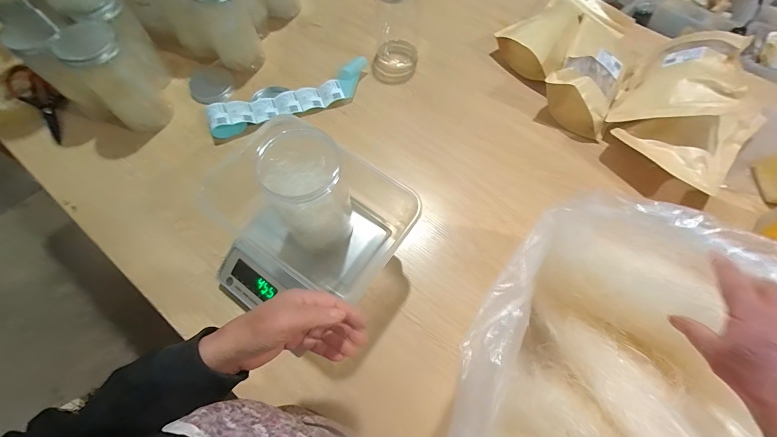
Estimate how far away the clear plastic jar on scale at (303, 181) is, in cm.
45.6
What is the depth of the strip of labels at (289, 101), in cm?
70.6
